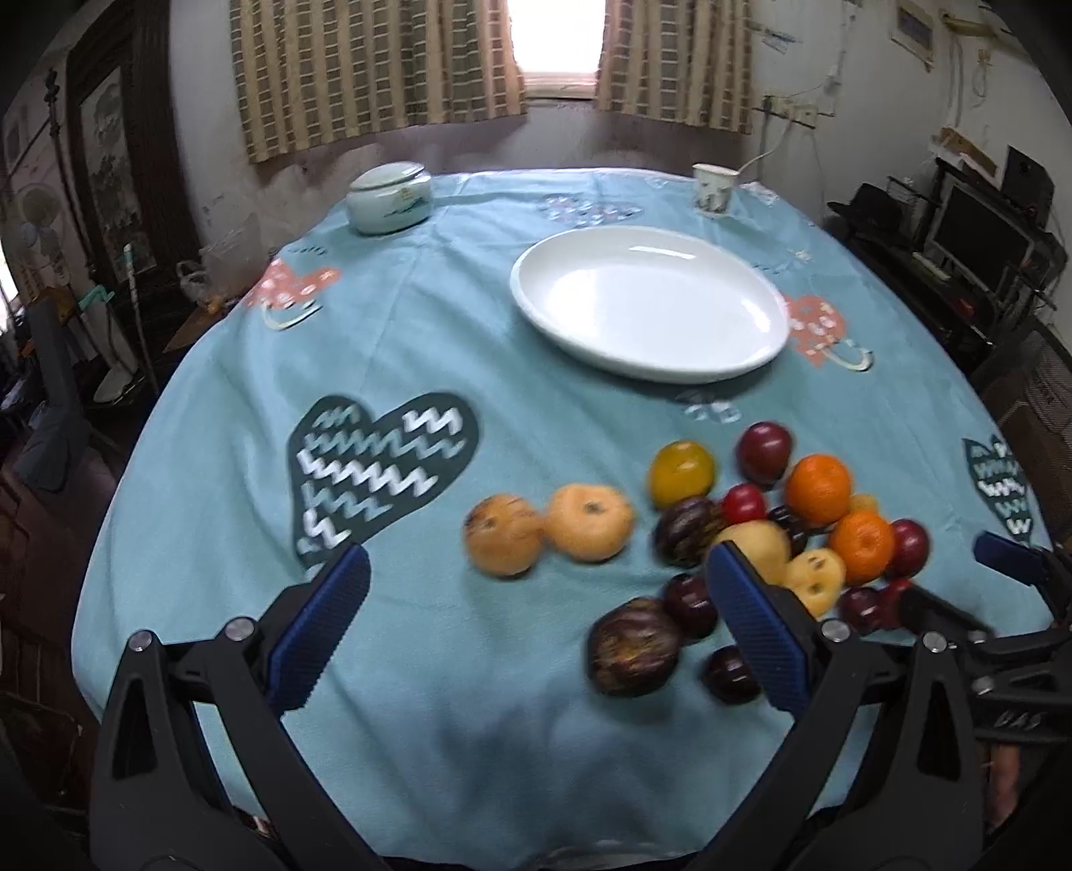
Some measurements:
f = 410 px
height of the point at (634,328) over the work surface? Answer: 0.0 centimeters
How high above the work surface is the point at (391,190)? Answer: 6.1 centimeters
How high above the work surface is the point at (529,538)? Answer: 2.6 centimeters
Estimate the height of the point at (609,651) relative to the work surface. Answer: 2.1 centimeters
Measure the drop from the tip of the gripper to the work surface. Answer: 8.2 centimeters
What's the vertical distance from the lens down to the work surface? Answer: 20.3 centimeters
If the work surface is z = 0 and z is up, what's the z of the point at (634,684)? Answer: 2.0 centimeters
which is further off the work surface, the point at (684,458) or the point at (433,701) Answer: the point at (684,458)
